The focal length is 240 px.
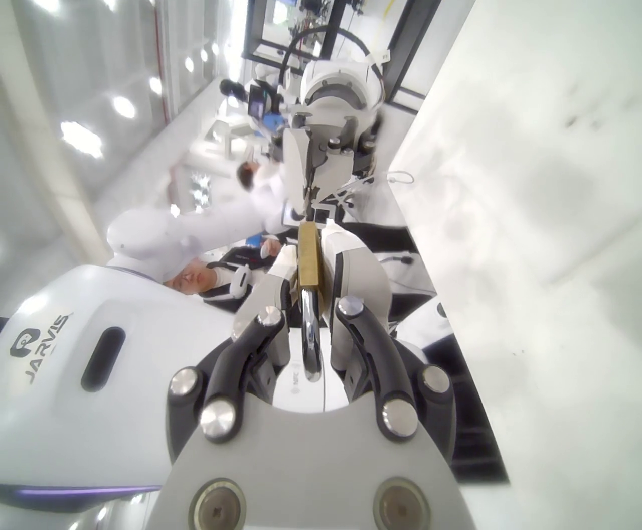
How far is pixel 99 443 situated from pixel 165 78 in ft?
18.891

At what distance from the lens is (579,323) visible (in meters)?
0.182

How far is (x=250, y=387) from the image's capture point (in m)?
0.070

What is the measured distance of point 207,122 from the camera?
4821mm

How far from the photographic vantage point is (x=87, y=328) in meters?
0.247

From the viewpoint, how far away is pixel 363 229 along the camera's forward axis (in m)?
1.110

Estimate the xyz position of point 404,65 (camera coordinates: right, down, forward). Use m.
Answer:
(0.367, -0.802, 0.965)

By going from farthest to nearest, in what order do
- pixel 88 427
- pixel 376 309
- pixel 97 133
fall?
pixel 97 133 > pixel 88 427 > pixel 376 309

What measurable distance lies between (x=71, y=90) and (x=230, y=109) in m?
2.441

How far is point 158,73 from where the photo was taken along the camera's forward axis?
4023mm

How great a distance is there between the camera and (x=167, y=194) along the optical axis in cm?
431.0

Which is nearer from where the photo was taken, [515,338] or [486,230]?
[515,338]

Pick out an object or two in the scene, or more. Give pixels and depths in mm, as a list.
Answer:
- key (308, 201): 162 mm
- padlock (307, 256): 102 mm

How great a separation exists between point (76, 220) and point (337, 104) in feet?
17.286

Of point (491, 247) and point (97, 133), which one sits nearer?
point (491, 247)

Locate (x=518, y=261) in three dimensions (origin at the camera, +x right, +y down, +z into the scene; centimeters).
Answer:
(20.9, 0.4, 24.1)

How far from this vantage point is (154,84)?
4.062 meters

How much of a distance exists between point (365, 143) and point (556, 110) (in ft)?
0.682
